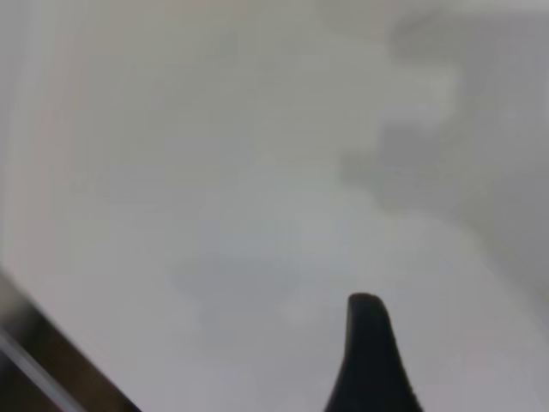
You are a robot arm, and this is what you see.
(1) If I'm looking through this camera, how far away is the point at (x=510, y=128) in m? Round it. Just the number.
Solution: 0.31
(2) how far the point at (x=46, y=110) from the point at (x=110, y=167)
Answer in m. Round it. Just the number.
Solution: 0.07
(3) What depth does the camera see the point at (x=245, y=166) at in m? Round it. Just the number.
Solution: 0.37
